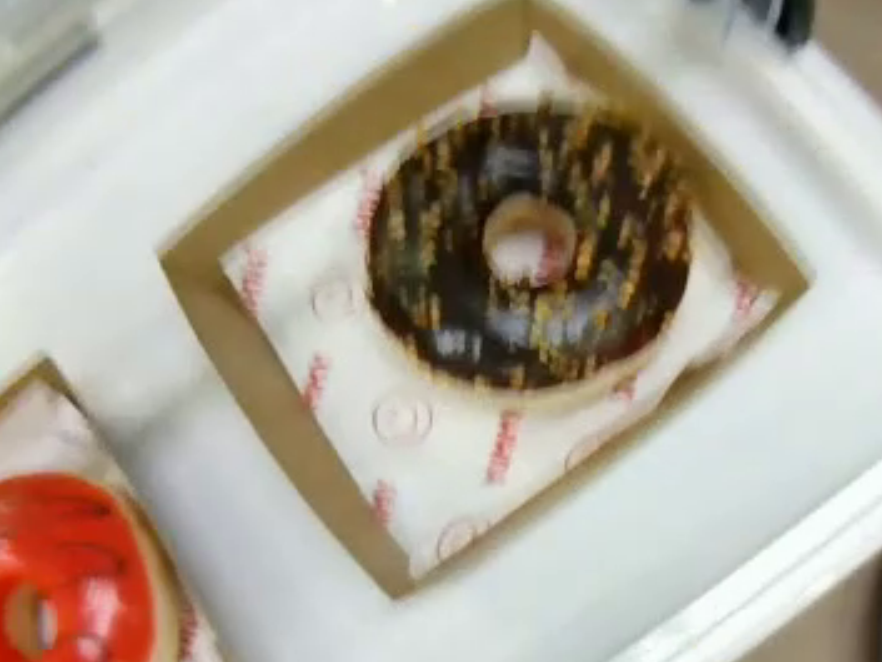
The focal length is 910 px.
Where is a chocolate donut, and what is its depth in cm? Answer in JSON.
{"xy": [593, 176], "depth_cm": 23.8}
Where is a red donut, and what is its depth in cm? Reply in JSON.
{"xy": [48, 600], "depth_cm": 24.1}
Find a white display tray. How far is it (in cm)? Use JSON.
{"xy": [870, 400], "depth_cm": 24.4}
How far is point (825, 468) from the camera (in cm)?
24.5
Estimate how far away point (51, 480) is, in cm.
25.5
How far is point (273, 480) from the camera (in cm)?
27.7
